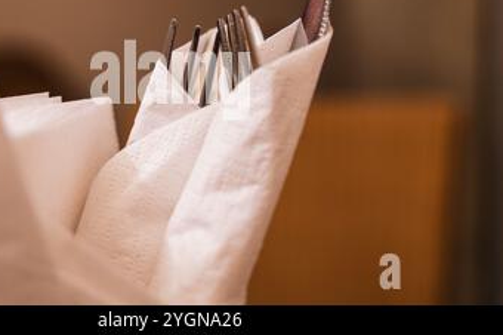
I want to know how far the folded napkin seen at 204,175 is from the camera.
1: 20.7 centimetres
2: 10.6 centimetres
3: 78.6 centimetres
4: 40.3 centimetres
3: 78.6 centimetres

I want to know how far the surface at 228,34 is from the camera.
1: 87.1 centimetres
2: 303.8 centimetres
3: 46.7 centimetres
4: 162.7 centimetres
1: 87.1 centimetres

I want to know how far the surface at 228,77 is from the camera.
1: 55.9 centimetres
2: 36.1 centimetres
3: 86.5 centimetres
3: 86.5 centimetres

